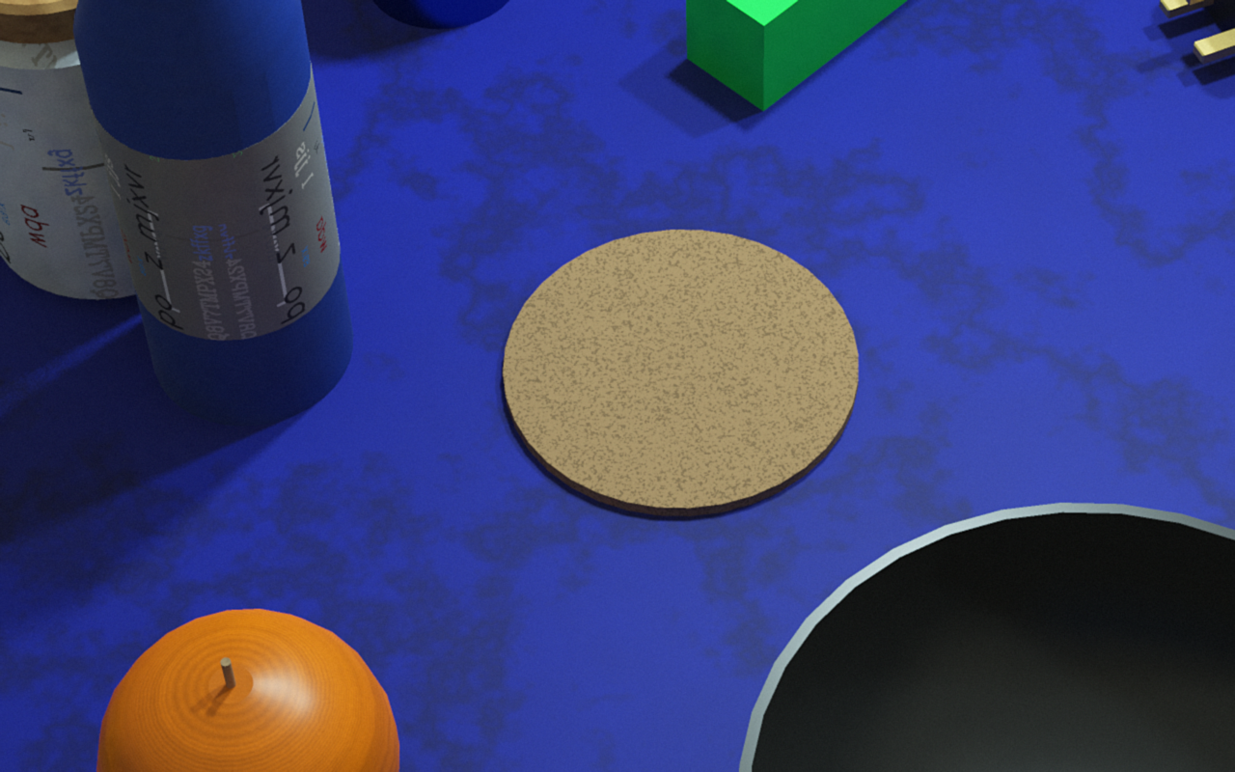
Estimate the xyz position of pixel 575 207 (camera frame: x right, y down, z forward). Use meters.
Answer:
(-0.013, -0.055, 0.940)

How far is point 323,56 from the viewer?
983 millimetres

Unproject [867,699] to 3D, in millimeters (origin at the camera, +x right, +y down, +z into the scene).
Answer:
(65, 82, 794)

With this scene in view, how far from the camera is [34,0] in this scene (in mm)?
826

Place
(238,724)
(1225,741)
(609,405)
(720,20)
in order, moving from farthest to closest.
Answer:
(720,20)
(609,405)
(1225,741)
(238,724)

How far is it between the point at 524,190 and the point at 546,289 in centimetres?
4.4

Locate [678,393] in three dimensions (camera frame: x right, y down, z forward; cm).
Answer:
(1.8, 0.2, 88.9)

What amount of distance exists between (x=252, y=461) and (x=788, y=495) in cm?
15.5

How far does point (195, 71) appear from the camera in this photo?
779 mm

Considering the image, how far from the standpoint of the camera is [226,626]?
76.8cm

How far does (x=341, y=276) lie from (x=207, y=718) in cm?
17.6

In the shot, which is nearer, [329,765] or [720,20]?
[329,765]

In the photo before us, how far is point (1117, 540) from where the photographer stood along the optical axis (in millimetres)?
798

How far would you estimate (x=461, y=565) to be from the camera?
0.86 metres

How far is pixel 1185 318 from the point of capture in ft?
2.97

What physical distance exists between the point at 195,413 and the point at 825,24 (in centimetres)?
23.5

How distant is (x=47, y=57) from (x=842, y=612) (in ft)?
0.87

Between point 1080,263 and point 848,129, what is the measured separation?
88 millimetres

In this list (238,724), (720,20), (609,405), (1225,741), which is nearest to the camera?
(238,724)

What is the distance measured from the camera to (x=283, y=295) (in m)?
0.85

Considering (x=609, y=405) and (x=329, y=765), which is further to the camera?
(x=609, y=405)

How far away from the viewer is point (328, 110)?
3.178 ft
